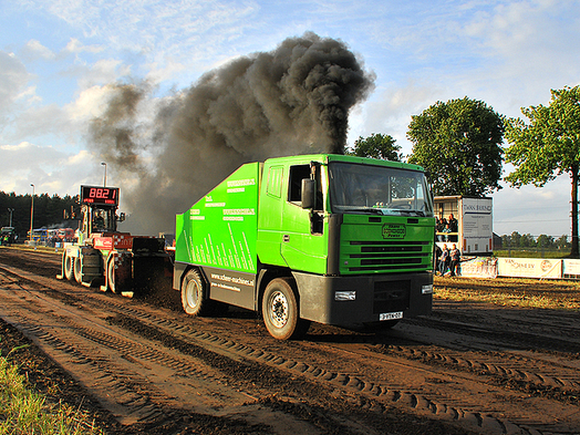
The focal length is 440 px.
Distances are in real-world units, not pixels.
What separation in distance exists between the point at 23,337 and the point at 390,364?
5.73m

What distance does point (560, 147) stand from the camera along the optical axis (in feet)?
98.6

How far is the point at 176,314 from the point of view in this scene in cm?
955

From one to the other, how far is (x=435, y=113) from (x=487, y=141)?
17.7 feet

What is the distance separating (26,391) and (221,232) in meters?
4.74

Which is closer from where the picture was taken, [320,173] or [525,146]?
[320,173]

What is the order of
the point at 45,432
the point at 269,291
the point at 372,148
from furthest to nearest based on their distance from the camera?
1. the point at 372,148
2. the point at 269,291
3. the point at 45,432

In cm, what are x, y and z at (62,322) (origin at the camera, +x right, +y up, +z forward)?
(-434, -201, 844)

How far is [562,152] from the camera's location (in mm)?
30200

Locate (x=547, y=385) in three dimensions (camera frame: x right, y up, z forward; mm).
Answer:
(2948, -1928, 5032)

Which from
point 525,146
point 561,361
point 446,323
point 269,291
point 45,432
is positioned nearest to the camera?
point 45,432

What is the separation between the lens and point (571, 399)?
4.61 metres

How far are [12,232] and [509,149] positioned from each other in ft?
195

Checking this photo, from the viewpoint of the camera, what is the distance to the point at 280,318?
7.23 meters

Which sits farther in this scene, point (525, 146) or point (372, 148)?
point (372, 148)

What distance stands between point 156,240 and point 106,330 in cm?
537

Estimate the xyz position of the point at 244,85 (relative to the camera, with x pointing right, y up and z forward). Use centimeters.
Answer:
(-321, 921, 3107)

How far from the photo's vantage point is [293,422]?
3985mm

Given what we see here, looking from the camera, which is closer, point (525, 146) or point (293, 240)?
point (293, 240)

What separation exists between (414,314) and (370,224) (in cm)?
178

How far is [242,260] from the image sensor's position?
26.3ft

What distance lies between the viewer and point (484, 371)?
18.2 feet

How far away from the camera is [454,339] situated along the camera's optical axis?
746cm
